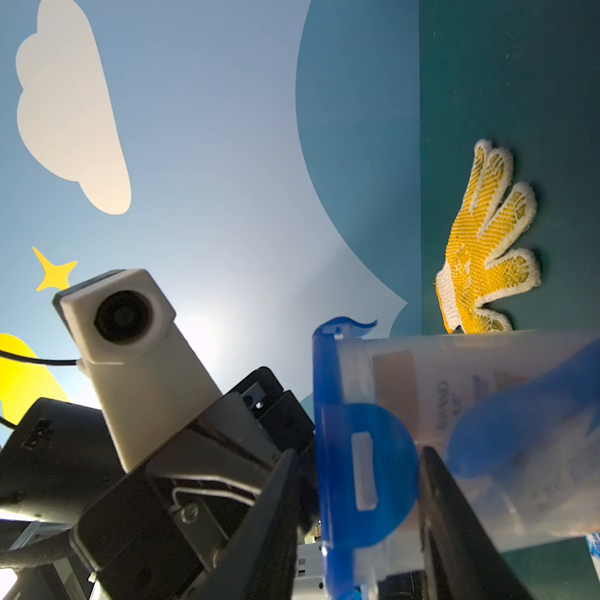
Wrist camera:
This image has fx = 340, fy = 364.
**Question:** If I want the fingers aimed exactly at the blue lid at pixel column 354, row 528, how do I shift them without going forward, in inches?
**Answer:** 0.0 inches right, then 0.3 inches down

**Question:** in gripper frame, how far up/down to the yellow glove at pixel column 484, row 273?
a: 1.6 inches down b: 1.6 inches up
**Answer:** a

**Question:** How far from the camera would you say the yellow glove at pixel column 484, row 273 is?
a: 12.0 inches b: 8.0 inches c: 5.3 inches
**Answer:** a

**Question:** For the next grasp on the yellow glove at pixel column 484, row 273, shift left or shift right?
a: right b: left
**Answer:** a

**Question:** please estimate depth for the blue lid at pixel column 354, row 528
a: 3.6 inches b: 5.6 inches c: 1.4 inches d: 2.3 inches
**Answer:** a

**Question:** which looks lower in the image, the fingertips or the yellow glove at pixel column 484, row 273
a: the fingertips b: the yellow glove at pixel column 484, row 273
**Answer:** a

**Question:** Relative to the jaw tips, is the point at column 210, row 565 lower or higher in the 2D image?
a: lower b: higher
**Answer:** a

